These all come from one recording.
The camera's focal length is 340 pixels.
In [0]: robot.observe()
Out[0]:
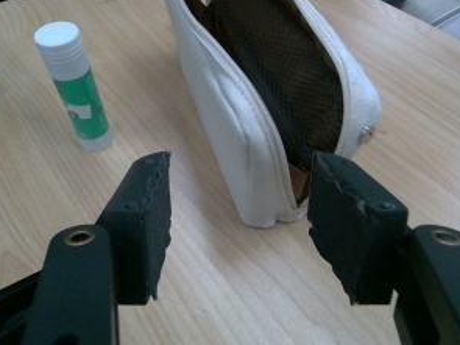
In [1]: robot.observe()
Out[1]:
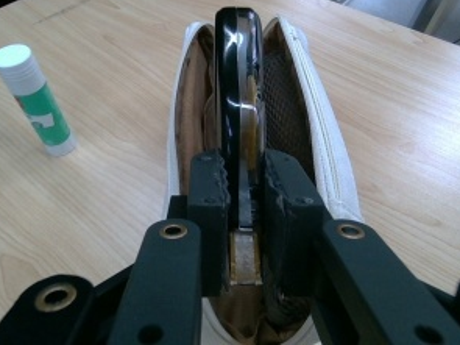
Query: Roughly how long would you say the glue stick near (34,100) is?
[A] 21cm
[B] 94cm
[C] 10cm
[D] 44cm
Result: [C]
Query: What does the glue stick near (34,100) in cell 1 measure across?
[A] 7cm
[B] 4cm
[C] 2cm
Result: [C]
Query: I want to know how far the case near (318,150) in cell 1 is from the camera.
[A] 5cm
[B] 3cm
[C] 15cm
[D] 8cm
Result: [C]
